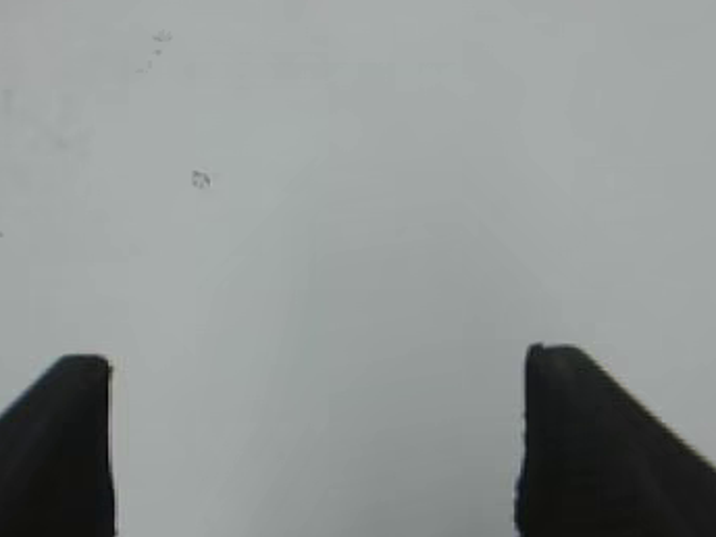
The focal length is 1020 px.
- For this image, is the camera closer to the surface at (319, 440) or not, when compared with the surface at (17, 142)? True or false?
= true
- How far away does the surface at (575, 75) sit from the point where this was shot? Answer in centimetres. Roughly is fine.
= 46
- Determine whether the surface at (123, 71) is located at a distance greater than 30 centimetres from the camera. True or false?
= true
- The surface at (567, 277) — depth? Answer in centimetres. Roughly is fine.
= 40
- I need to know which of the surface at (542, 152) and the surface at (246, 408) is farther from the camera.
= surface at (542, 152)
